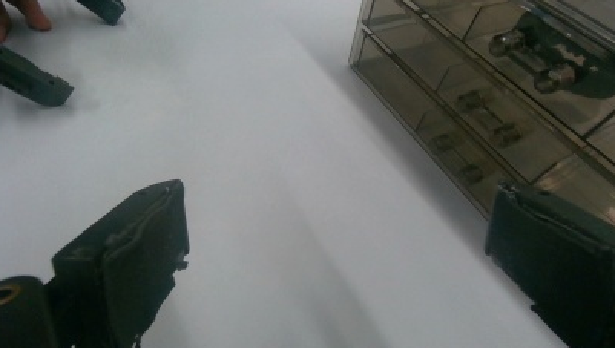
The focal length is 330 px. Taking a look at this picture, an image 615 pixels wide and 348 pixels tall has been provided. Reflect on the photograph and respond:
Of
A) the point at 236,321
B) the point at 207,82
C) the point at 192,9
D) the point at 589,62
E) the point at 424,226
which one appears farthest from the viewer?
the point at 192,9

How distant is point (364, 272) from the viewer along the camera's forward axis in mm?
172

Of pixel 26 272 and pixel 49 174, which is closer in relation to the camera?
pixel 26 272

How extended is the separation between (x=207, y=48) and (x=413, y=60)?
6.32 inches

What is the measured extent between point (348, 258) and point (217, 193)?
0.270 ft

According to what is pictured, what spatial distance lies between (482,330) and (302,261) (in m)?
0.093

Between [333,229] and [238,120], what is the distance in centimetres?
9.9

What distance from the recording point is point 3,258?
0.531 ft

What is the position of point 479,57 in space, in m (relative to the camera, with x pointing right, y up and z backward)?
(0.085, 0.058, -0.165)

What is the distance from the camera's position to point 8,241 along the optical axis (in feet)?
0.547

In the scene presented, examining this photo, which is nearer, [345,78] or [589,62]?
[589,62]

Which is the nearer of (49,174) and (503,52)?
(503,52)

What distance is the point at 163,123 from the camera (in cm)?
21.8

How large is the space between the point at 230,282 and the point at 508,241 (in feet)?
0.411

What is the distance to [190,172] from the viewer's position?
0.198m

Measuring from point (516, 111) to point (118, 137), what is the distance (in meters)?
0.224

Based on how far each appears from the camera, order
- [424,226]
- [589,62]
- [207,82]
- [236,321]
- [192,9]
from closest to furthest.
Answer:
[589,62], [236,321], [424,226], [207,82], [192,9]

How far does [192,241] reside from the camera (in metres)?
0.174

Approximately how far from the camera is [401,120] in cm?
23.2

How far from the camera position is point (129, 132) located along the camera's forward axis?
0.695 ft

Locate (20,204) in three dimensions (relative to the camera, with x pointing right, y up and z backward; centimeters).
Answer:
(-15.5, -1.7, -17.8)

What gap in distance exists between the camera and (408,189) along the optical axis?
204 mm

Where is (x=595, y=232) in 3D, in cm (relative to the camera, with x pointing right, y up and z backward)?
(5.5, -1.1, -6.3)
